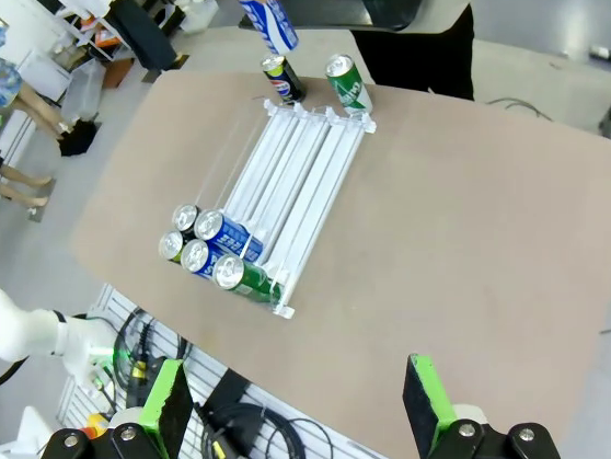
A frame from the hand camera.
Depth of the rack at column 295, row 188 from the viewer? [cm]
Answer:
72.4 cm
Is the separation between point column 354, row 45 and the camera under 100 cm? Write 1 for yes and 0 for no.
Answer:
0
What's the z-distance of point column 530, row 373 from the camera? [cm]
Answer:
47.0 cm
